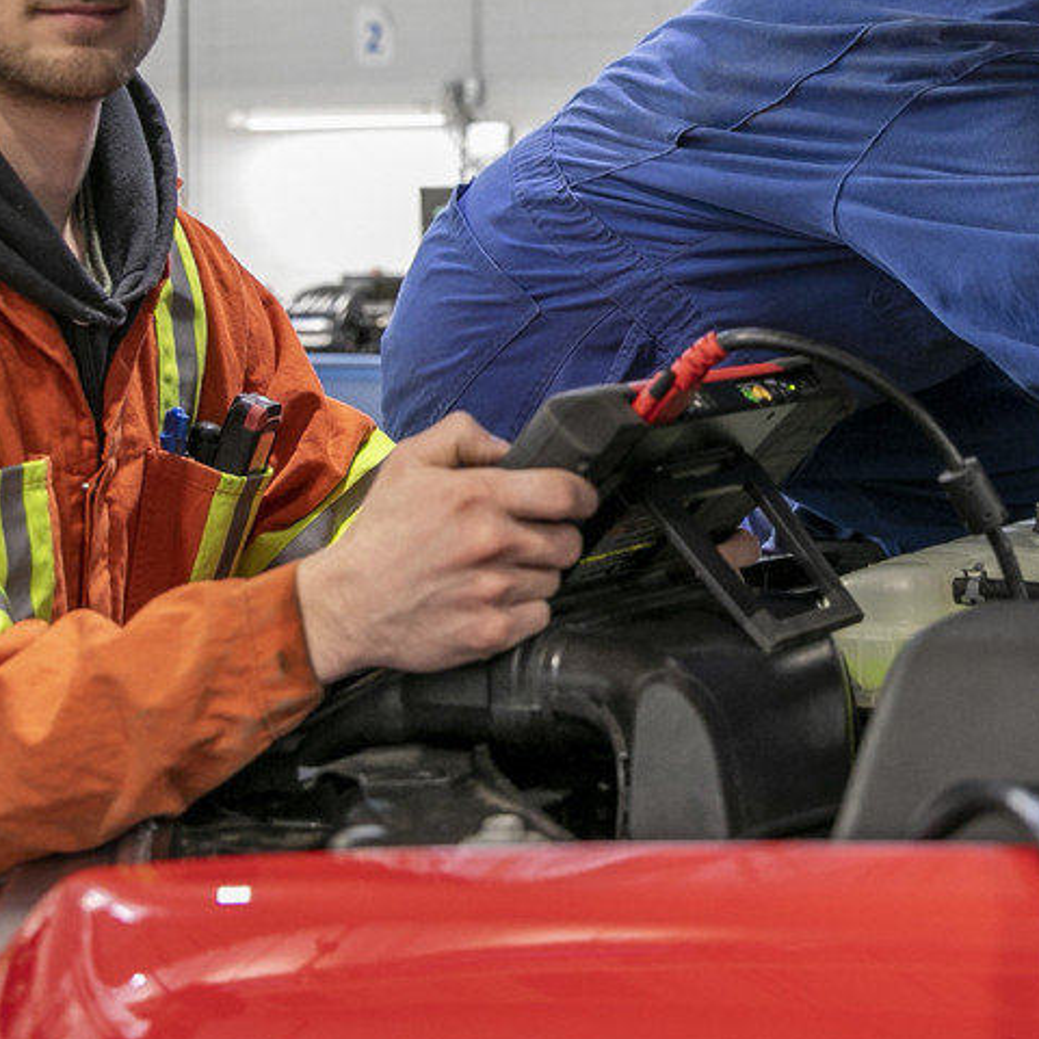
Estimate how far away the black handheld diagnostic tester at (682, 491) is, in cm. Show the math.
Endpoints: (509, 453), (859, 619)
Actual span ≈ 24.2 cm
Apparent span = √((859 − 509)² + (619 − 453)²) = 387 px
Focal length ≈ 2060 px
Depth = focal length × actual span / apparent span = 2060 × 24.2 / 387 = 128.8 cm
